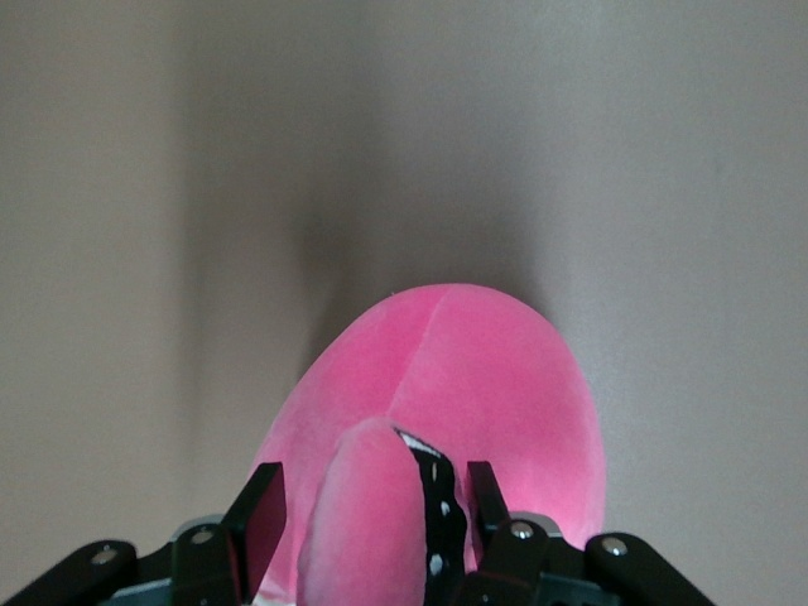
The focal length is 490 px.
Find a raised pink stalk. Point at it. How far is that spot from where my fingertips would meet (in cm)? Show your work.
Where the fingertips would meet: pixel (375, 483), depth ≈ 16.4 cm
Raised pink stalk: pixel (360, 505), depth ≈ 11.3 cm
Forward = object depth - fingertip depth = 11.3 - 16.4 = -5.1 cm
Right of the fingertips ≈ 0.0 cm
Down from the fingertips ≈ -1.3 cm
Straight-line distance = √(forward² + right² + down²) = √((-5.1)² + 0.0² + (-1.3)²) = 5.3 cm
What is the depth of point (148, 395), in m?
0.319
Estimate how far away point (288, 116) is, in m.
0.302
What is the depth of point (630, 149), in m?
0.265
